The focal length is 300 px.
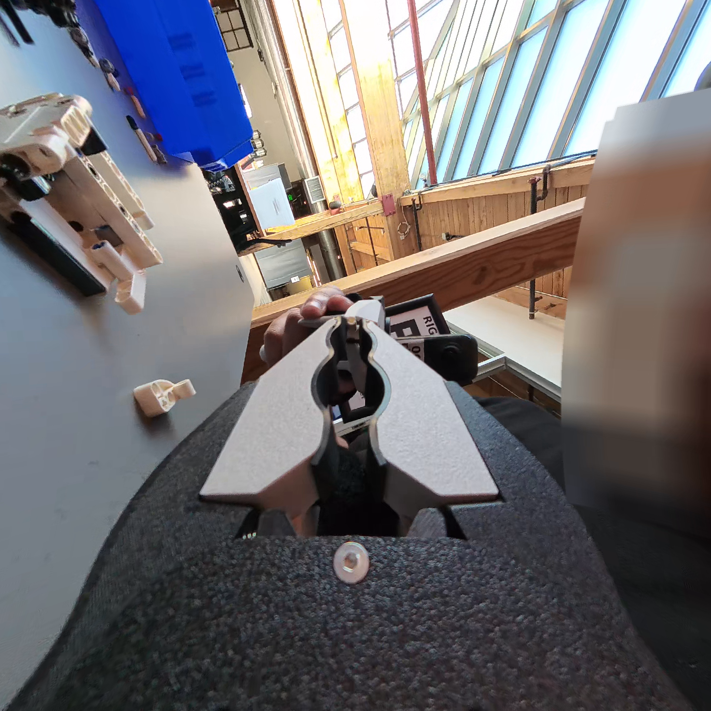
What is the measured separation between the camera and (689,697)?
15.9 cm

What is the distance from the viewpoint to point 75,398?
0.103 metres

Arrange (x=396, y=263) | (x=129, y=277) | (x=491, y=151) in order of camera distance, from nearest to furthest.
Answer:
(x=129, y=277) < (x=396, y=263) < (x=491, y=151)

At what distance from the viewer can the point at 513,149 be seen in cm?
417.8

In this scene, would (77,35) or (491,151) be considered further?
(491,151)

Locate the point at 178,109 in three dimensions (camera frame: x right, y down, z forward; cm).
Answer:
(-19.8, -27.6, 33.5)

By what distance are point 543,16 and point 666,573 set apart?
6.513 meters

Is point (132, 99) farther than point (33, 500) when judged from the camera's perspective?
Yes

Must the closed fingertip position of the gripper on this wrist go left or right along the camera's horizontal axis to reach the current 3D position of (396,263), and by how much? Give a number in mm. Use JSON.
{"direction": "right", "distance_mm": 133}

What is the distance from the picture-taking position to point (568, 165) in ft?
8.054

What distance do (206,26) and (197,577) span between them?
46.9 cm

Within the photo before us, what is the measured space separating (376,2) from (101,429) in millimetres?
6434

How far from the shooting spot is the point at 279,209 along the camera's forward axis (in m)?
3.825

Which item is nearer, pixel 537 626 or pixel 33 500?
pixel 537 626

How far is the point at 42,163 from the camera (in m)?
0.088

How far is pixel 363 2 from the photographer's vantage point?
4137mm

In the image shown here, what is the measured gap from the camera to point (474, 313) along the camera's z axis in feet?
11.496

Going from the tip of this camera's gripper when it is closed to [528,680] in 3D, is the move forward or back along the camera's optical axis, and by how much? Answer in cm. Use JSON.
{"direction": "back", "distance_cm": 11.4}

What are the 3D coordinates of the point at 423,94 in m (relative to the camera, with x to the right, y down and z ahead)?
(1.063, -4.055, 4.643)

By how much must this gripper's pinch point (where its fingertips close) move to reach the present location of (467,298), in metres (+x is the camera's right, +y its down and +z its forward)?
(0.362, -0.171, 0.813)

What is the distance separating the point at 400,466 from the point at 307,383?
4.0cm

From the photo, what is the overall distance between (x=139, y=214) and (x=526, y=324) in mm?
3420

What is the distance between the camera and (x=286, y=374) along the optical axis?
99mm

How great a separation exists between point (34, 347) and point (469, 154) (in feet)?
20.591

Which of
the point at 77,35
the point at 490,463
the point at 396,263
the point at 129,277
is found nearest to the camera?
the point at 490,463

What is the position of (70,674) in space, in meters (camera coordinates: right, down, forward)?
(-0.039, 0.044, 0.041)

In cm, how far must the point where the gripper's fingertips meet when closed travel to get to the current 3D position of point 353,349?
1.3
